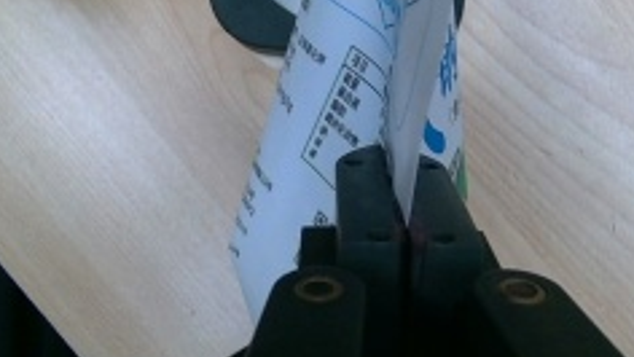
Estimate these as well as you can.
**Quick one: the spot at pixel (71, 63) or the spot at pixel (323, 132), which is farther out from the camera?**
the spot at pixel (71, 63)

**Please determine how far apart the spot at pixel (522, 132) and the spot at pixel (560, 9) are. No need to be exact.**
54 mm

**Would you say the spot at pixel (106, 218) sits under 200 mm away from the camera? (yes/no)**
no

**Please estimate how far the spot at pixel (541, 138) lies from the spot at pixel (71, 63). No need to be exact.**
204 mm

